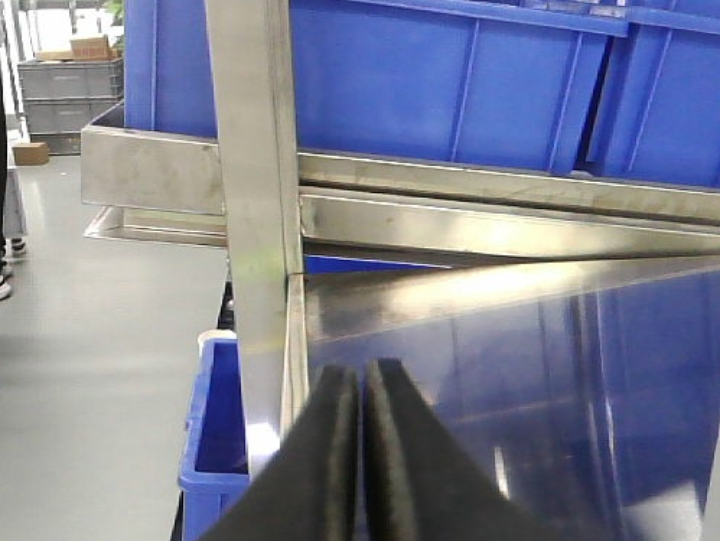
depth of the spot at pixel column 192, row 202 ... 647 mm.
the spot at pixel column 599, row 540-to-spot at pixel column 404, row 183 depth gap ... 325 mm.
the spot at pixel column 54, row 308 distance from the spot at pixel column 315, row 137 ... 1957 mm.
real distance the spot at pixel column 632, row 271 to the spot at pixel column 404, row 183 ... 217 mm.
